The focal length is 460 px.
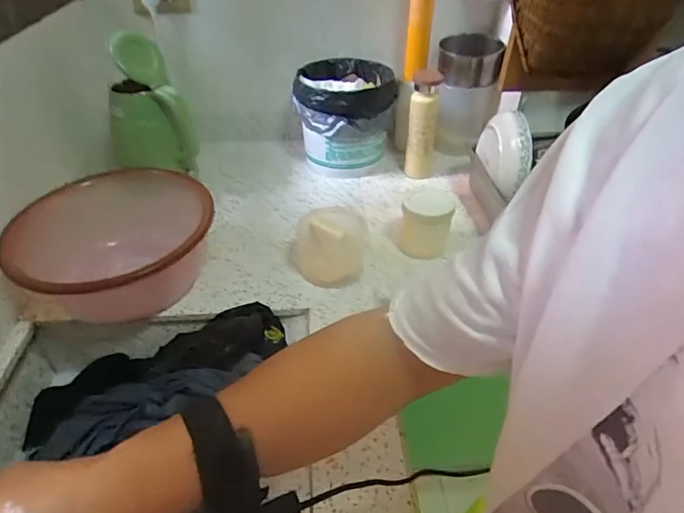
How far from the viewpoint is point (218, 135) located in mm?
1154

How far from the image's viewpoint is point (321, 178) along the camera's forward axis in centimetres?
101.0

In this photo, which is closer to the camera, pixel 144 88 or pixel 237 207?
pixel 144 88

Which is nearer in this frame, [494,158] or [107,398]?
[107,398]

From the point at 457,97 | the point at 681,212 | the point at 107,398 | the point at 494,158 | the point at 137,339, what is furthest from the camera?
the point at 457,97

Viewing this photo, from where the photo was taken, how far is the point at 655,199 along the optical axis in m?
0.206

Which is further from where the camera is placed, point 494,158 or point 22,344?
point 494,158

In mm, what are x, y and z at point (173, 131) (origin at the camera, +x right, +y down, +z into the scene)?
(-329, -244, 889)

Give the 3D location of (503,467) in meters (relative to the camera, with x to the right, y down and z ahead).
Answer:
(0.093, 0.121, 0.272)

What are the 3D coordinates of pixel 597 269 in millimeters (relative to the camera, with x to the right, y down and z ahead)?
(123, 6, 226)

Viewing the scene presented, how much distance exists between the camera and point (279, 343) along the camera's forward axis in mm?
691

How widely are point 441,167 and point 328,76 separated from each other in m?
0.342

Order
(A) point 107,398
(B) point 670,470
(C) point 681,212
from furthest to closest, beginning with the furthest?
(A) point 107,398, (C) point 681,212, (B) point 670,470

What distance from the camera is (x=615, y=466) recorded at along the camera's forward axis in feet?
0.750

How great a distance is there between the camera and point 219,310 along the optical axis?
73.4 centimetres

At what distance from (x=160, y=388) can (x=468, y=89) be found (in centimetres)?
83.3

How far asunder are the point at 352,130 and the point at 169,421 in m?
0.760

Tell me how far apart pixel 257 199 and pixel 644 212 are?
2.676 feet

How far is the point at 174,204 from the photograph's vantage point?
2.600ft

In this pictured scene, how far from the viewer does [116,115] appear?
0.837 metres

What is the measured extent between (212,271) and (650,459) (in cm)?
69.4

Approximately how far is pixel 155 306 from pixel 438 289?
546 millimetres

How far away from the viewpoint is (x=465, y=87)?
1.009m
